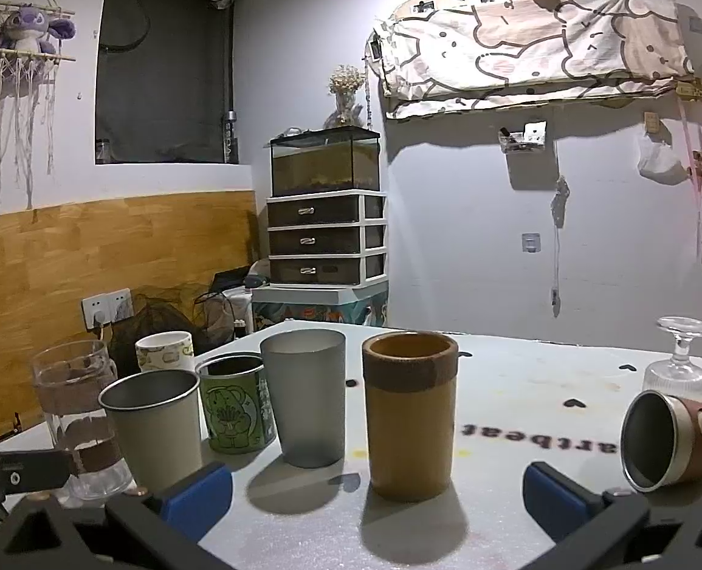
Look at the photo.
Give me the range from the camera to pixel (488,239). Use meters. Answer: 1.30 m
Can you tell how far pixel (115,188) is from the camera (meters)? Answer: 1.18 m
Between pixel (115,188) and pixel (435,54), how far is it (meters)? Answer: 1.02 m
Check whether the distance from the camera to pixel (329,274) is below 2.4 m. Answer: yep
